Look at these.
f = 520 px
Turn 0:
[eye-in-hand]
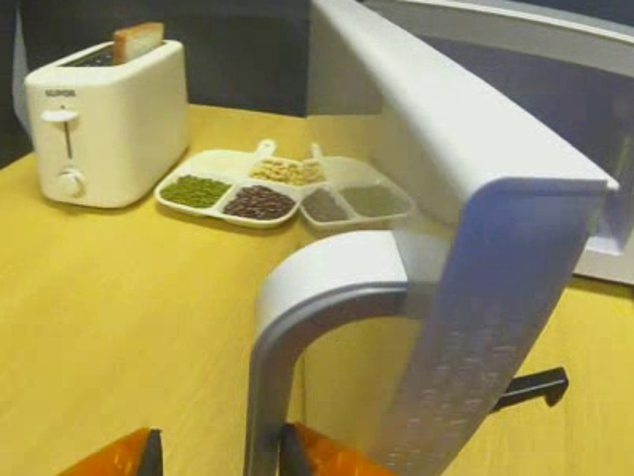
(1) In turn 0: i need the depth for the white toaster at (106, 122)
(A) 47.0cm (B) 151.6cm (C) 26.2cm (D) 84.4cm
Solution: (A) 47.0cm
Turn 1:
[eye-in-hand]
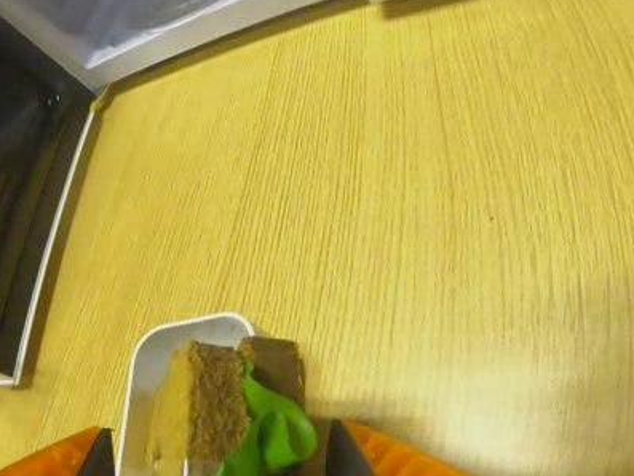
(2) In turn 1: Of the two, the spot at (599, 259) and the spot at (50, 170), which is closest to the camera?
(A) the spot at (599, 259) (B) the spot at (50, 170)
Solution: (A) the spot at (599, 259)
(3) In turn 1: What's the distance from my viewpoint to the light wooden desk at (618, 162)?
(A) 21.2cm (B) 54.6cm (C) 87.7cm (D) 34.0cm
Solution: (A) 21.2cm
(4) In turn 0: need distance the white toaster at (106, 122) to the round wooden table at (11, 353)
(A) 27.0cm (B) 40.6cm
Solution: (A) 27.0cm
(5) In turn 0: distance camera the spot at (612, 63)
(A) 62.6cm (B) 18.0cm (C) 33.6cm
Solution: (C) 33.6cm
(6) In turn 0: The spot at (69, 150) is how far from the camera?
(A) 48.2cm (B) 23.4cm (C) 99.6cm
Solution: (A) 48.2cm
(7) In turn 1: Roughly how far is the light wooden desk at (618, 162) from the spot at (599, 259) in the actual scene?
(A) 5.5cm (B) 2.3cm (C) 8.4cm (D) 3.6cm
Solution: (A) 5.5cm
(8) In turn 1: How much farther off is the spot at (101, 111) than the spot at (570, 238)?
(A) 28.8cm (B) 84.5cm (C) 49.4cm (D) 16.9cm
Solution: (A) 28.8cm
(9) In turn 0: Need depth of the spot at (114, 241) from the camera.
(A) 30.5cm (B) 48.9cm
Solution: (B) 48.9cm
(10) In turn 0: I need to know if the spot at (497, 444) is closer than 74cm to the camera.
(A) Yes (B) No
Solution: (A) Yes
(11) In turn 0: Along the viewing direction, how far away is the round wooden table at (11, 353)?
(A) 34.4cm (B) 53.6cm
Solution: (A) 34.4cm
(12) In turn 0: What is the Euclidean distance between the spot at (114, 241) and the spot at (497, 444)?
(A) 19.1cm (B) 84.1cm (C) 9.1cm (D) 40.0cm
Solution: (D) 40.0cm
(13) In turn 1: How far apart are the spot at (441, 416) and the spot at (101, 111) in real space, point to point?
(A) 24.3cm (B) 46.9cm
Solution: (B) 46.9cm
